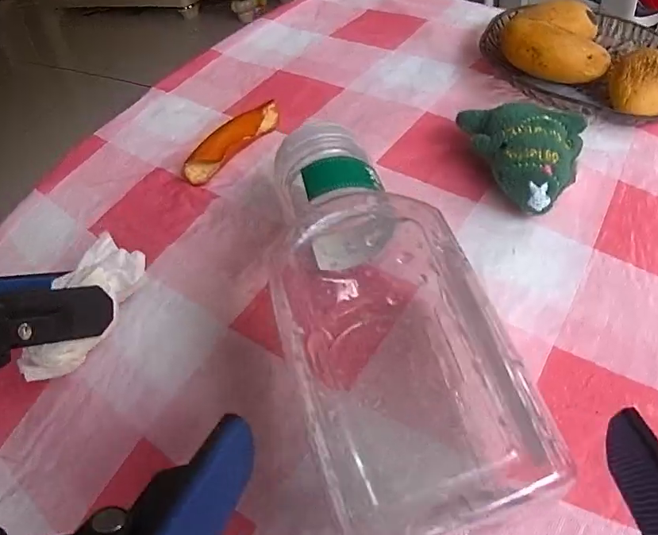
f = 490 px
Input: how about the surface at 177,99, is it farther than 0.2 m from the camera
Yes or no?
Output: Yes
Input: Measure the surface at 212,147 to the surface at 361,410, straight line. I need it in metres.
Output: 0.159 m
Input: 0.14 m: is the surface at 42,214 farther than that from the camera? Yes or no?
Output: Yes
Input: how much behind the surface at 361,410 is the surface at 363,99
I need it in metres.
Output: 0.124 m
